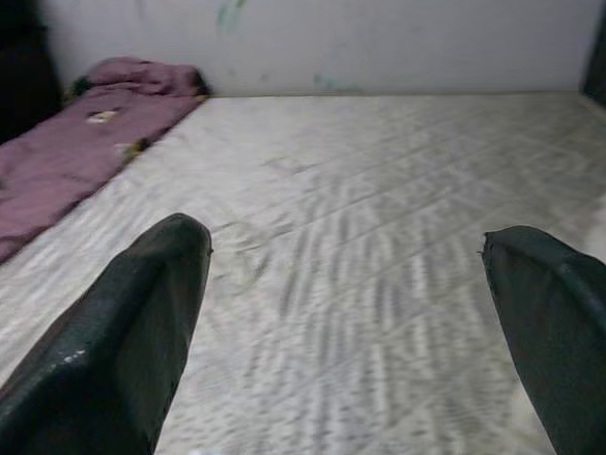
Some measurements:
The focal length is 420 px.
dist the spot at pixel (x=266, y=423) to the spot at pixel (x=91, y=197)?
A: 35.0 cm
B: 17.3 cm
C: 70.5 cm
Answer: C
Say whether the spot at pixel (x=182, y=331) sits closer to the lens than the spot at pixel (x=375, y=419) does.
A: Yes
B: No
Answer: A
In this picture, how far from the camera is the spot at pixel (x=432, y=450)?
A: 43.6 cm
B: 27.0 cm
Answer: A
At what distance from the camera does the spot at pixel (x=266, y=423) appear?
A: 79.4 cm
B: 47.4 cm
Answer: B
What distance separates the spot at pixel (x=432, y=450) from the spot at pixel (x=419, y=378)?
A: 14.6 cm
B: 8.5 cm
Answer: B
What's the z-distance of the spot at pixel (x=419, y=378) from the camera?
A: 50.6 cm
B: 33.2 cm
Answer: A
